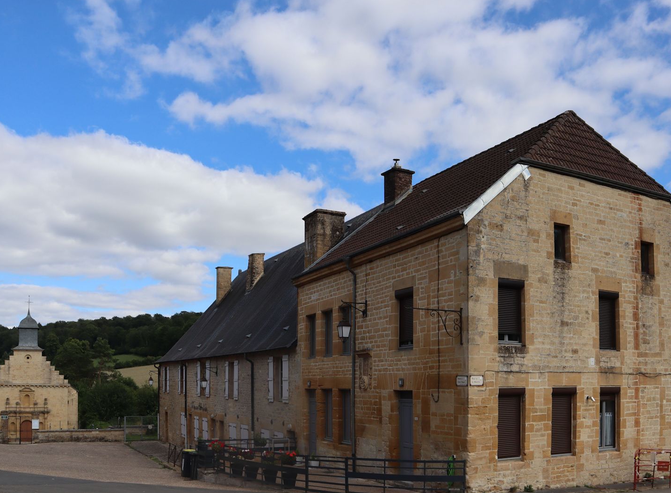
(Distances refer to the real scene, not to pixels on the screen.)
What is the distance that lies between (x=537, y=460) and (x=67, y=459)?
22.6 metres

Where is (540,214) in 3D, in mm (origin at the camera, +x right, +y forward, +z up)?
(4435, 15480, 698)

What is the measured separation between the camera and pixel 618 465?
52.5ft

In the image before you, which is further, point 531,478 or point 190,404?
point 190,404

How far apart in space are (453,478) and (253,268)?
23928mm

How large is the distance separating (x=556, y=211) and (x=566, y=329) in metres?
2.58

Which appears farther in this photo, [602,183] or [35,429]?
[35,429]

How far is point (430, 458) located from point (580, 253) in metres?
5.62

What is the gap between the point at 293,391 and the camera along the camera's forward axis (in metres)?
22.8

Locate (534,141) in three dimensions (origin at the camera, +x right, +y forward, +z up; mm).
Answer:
(4612, 16572, 2434)

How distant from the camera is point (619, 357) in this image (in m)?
16.3

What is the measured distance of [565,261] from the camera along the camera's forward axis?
15.8m

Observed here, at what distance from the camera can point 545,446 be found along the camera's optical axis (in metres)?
14.9

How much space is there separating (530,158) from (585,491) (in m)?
7.13

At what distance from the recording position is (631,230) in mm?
16976

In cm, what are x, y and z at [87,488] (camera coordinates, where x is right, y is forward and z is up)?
(-567, 1632, -551)

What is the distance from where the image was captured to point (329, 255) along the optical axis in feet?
72.1

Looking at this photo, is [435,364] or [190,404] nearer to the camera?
[435,364]

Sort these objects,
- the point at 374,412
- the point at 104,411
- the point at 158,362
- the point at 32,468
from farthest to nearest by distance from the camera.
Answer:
the point at 104,411, the point at 158,362, the point at 32,468, the point at 374,412

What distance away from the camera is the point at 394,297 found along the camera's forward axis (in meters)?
16.9

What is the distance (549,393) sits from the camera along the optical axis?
1507cm

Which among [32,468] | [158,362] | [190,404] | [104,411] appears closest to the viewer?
[32,468]

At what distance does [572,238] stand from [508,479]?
212 inches
